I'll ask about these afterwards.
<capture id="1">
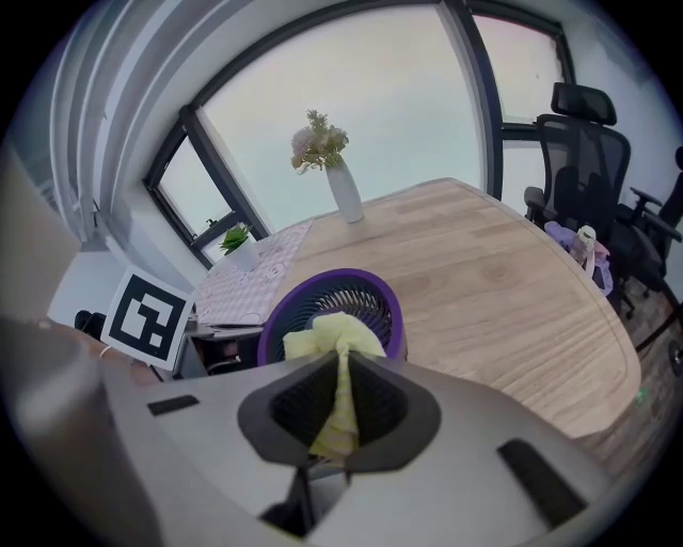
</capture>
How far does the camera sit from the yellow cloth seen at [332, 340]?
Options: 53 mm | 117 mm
117 mm
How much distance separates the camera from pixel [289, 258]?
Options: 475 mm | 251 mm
475 mm
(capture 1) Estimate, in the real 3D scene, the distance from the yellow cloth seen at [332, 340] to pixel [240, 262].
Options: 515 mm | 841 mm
515 mm
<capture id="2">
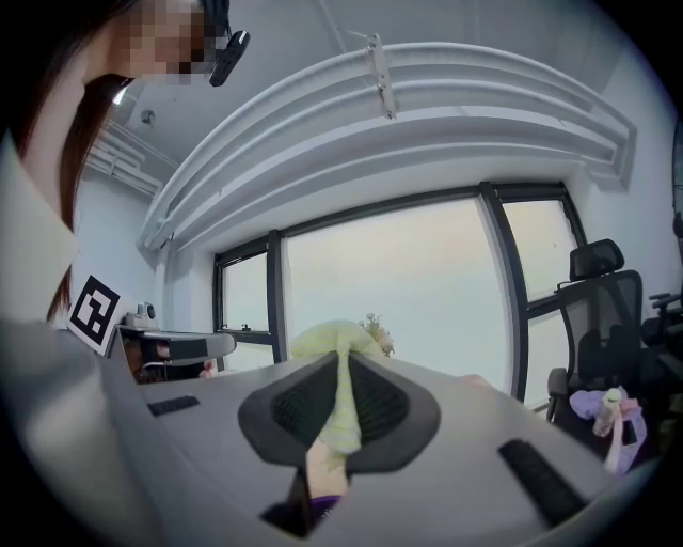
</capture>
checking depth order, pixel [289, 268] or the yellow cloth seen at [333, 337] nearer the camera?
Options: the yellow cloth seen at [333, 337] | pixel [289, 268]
the yellow cloth seen at [333, 337]
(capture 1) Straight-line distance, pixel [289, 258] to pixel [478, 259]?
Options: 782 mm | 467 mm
467 mm
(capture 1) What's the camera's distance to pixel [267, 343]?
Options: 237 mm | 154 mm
154 mm
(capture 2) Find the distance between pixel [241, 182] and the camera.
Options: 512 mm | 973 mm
973 mm
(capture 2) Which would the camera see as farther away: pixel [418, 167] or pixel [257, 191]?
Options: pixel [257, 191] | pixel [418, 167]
pixel [257, 191]
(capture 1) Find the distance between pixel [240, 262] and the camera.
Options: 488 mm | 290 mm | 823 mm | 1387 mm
488 mm
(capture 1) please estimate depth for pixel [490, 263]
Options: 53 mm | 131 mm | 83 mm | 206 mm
206 mm
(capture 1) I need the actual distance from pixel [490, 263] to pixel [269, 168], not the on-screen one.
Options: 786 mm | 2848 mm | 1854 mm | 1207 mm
1207 mm
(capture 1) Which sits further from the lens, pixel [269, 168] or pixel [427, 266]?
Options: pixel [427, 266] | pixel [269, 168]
pixel [269, 168]
